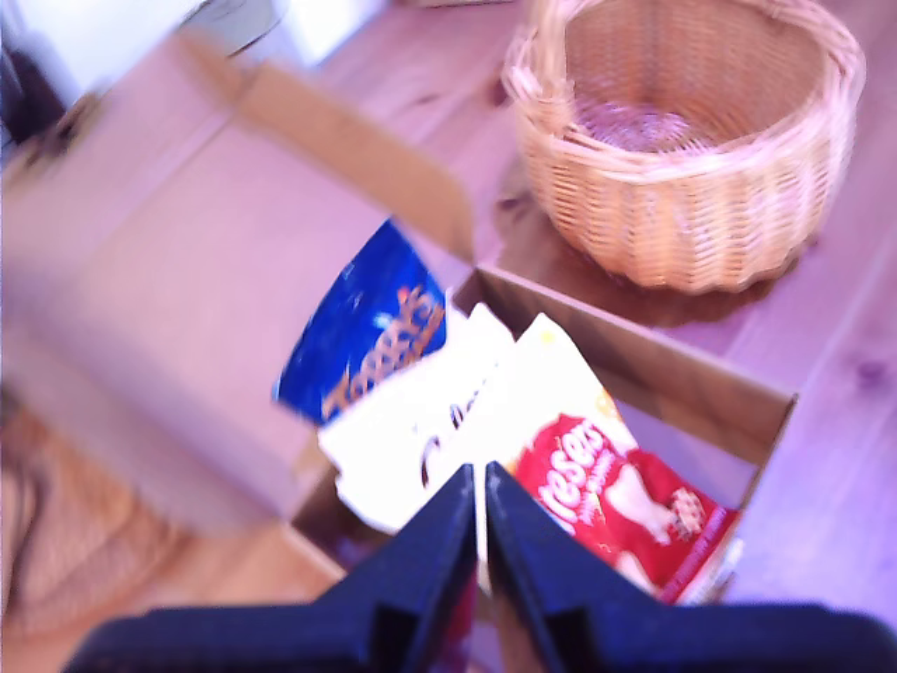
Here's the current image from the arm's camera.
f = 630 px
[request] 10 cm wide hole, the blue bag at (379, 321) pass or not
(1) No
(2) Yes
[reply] 2
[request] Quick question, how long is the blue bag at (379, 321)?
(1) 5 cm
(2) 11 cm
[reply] 2
